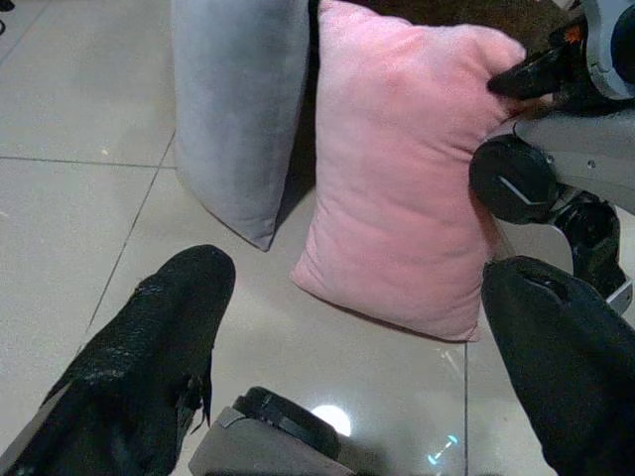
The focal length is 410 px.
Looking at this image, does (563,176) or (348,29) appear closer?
(563,176)

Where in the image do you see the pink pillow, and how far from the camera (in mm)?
[397,169], 443 mm

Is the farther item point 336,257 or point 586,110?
point 336,257

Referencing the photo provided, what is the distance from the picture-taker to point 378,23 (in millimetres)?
425

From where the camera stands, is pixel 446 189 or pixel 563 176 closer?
pixel 563 176

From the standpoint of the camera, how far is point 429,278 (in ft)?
1.655

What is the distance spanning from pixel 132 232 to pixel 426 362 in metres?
0.540

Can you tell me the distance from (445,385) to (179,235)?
492mm

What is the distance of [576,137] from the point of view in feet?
1.020

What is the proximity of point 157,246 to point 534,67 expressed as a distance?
0.609m

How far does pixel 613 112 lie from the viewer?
28.7 cm

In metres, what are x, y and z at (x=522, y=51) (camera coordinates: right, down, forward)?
(0.182, -0.171, 0.367)

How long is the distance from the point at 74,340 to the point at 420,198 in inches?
22.28

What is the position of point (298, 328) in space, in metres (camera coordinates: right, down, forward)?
(-0.037, 0.137, 0.610)

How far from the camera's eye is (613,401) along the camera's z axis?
0.210ft

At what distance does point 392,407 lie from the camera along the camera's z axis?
0.561m

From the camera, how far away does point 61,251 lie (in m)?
0.714

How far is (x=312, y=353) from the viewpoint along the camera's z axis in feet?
1.946
